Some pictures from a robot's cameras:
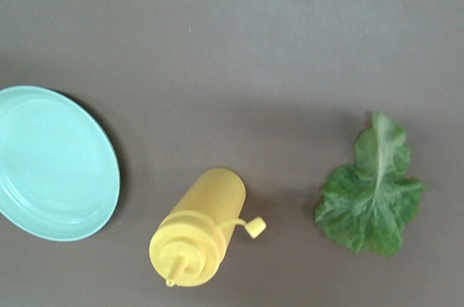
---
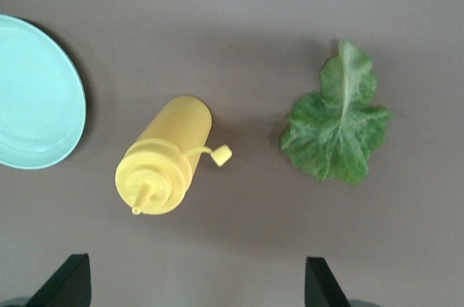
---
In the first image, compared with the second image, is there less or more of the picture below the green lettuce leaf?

less

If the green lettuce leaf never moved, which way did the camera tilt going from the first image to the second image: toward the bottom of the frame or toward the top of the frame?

toward the bottom of the frame

